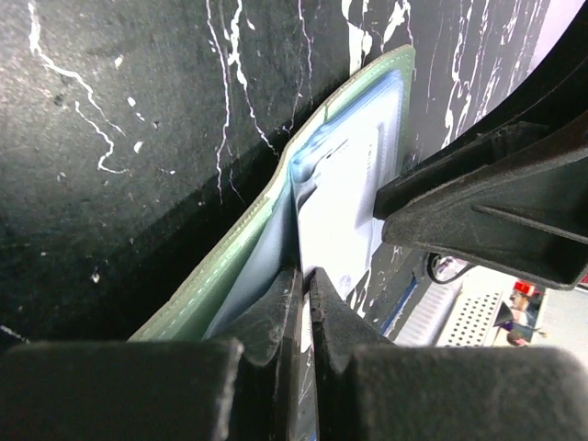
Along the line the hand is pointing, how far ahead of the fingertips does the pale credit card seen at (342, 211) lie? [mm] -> 20
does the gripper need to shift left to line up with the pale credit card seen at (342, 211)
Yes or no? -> no
